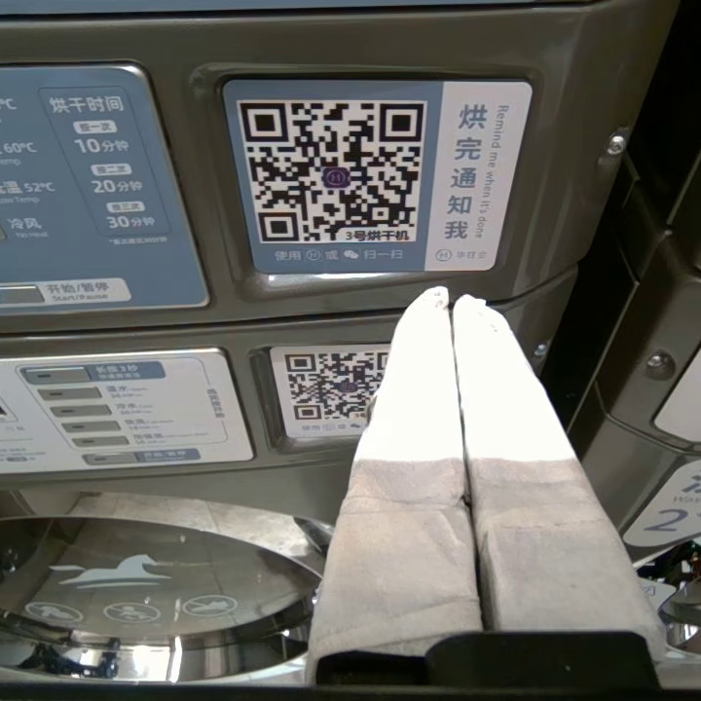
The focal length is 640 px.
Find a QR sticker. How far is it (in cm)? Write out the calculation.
Position in the image: (333, 149)
Endpoints: (247, 171), (422, 171)
Apparent size = 422 - 247 = 175 px
Actual size ≈ 6.1 cm
Distance = focal length × actual size / apparent size = 640 × 6.1 / 175 = 22.3 cm
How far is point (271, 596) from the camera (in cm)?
60.4
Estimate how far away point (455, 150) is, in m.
0.22
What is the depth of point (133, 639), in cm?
65.4
